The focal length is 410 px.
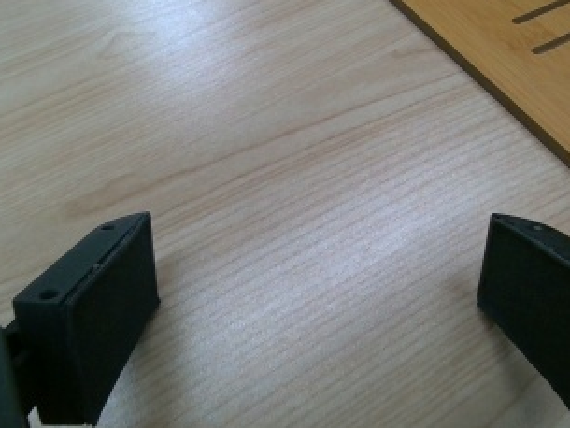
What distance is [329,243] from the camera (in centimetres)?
10.8

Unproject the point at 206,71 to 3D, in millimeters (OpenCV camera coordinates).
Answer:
(-27, -48, 137)

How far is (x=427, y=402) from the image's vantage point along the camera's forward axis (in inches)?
3.53

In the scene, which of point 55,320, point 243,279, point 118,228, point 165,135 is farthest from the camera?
point 165,135

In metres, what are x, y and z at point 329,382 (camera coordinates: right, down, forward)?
(0.010, 0.038, 0.092)

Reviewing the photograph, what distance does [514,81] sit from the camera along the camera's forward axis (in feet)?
0.430

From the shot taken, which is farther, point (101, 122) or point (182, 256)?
point (101, 122)

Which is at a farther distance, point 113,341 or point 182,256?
point 182,256

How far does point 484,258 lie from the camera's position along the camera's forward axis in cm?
8.8

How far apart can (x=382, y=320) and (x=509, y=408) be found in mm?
32

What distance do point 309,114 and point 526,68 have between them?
0.245 ft

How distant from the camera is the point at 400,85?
13.5 centimetres

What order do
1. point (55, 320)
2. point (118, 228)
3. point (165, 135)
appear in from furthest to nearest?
point (165, 135), point (118, 228), point (55, 320)

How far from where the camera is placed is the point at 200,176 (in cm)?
11.7

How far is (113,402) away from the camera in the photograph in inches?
3.52

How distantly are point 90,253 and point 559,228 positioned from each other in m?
0.115

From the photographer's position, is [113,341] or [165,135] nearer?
[113,341]

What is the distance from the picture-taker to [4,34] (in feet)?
0.482

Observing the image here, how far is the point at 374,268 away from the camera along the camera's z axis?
0.342ft

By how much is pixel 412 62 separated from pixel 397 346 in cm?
9.6

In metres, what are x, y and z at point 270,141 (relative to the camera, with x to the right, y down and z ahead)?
(-0.005, -0.022, 0.123)

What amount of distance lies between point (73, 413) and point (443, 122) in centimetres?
12.1

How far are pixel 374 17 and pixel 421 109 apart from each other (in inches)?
1.83
